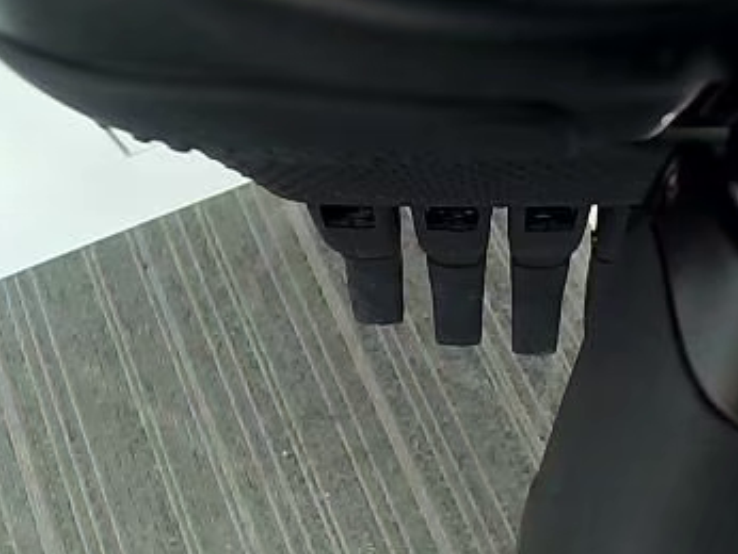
Q1. 31 mm — is point <359, 160> closer than that to the camera?
A1. no

Q2. Please report the distance between the lens and point <564, 518>. Report lengths in millimeters. Roughly is fine.
A2. about 73 mm

Q3. Point <694, 452> is how far from point <237, 459> in millimeters? Roughly is fine.
A3. about 625 mm

Q4. Which one is deeper in the image, point <632, 314> or point <237, 459>?
A4. point <237, 459>

Q5. Which lies at the greater depth: point <419, 433> or point <694, 452>?
A5. point <419, 433>

